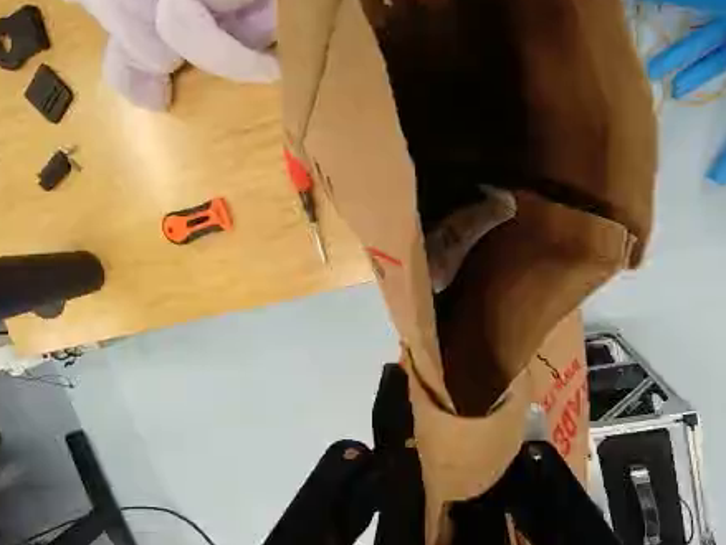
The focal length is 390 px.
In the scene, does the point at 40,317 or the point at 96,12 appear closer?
the point at 96,12

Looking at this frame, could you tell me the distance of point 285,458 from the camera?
1.570 m

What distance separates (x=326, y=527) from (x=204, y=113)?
62.5 centimetres

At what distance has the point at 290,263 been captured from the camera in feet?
2.037

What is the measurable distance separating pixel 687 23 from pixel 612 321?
2.803 feet

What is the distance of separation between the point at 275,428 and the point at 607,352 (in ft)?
3.969

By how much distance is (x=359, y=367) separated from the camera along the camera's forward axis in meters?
1.408

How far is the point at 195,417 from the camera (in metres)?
1.660

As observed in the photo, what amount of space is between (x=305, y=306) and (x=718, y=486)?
4.982ft

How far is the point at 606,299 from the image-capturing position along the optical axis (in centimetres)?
110.3

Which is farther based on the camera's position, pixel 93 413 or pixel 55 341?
pixel 93 413

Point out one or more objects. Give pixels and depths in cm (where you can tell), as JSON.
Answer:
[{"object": "orange cutter", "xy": [199, 220], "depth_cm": 63.5}, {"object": "screwdriver", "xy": [301, 177]}]

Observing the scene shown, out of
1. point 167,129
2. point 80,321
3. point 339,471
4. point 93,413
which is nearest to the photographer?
point 339,471

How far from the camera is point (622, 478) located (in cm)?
68.2

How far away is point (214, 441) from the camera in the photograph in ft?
5.435

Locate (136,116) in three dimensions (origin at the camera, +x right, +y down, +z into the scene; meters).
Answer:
(-0.323, -0.227, 0.650)

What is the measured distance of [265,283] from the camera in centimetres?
64.0

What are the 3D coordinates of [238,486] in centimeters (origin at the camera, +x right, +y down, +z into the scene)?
(-48.4, 85.5, 166.0)
